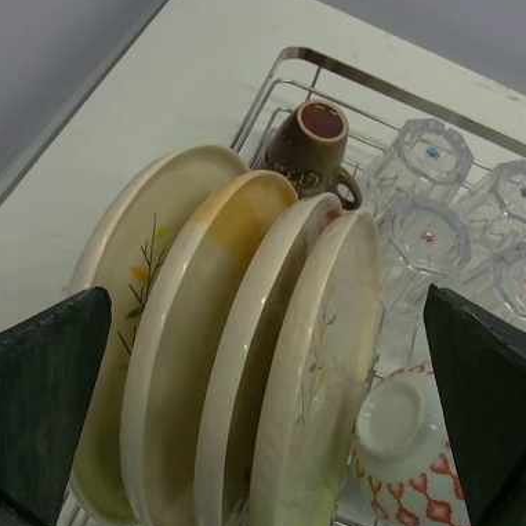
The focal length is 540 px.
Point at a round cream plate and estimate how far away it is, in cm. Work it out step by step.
Location: (127, 247)
Edge pixels: (74, 491), (183, 150)
Size in pixels = √((183 - 74)² + (491 - 150)²) = 358 px
Actual size ≈ 16.1 cm
Depth = focal length × actual size / size in pixels = 540 × 16.1 / 358 = 24.3 cm
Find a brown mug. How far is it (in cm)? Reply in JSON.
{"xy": [305, 151], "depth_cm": 40.5}
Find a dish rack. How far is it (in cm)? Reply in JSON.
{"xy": [303, 75], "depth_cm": 59.6}
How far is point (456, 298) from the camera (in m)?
0.131
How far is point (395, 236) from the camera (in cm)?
37.7
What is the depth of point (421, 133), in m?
0.430
